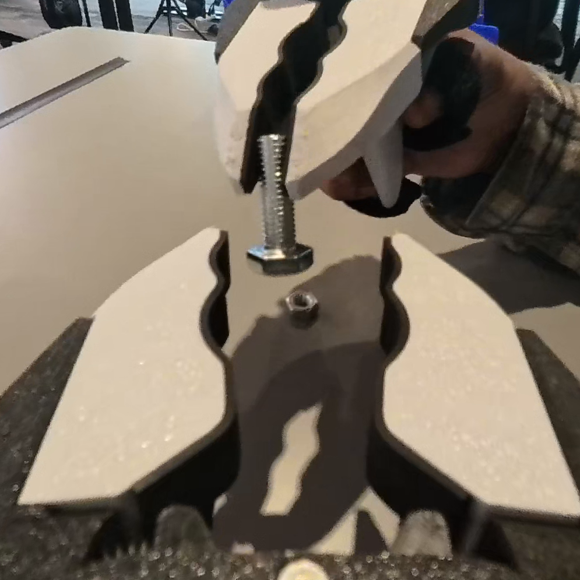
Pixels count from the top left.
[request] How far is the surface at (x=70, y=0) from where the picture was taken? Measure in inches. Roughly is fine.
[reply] 118 in
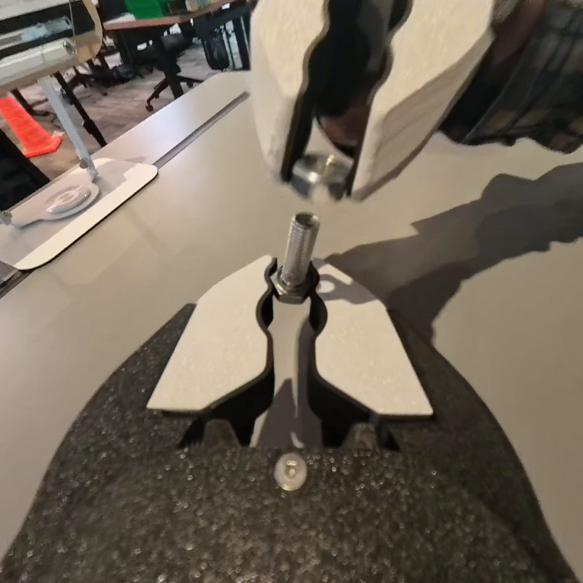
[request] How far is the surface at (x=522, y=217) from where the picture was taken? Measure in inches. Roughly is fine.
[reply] 10 in
